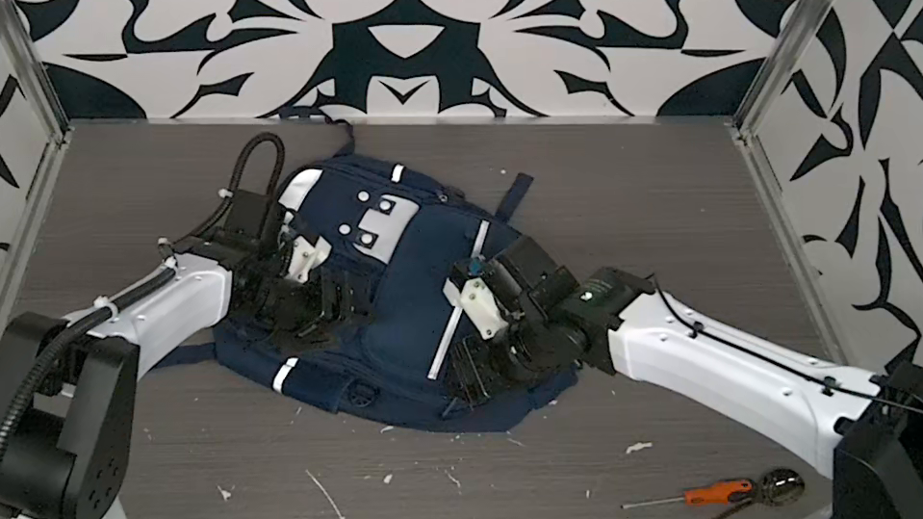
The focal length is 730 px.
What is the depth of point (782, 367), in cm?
50.6
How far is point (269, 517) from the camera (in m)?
0.84
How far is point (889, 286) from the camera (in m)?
0.95
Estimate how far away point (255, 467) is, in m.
0.89
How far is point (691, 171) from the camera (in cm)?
121.6
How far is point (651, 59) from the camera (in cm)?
118.7
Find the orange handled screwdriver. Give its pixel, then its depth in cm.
(701, 496), 83.5 cm
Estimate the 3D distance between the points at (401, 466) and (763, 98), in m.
0.86
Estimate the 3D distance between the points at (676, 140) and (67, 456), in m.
1.09
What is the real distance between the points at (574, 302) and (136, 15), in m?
0.83
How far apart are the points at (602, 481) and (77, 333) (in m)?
0.64
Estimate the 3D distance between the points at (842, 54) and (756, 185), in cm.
24.5
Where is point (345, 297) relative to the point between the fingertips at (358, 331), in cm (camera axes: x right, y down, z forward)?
-1.4, -5.3, -7.4
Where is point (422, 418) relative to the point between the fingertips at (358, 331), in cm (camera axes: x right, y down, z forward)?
7.6, 9.8, -2.7
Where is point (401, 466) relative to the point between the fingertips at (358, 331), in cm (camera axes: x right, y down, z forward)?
5.2, 15.8, -1.9
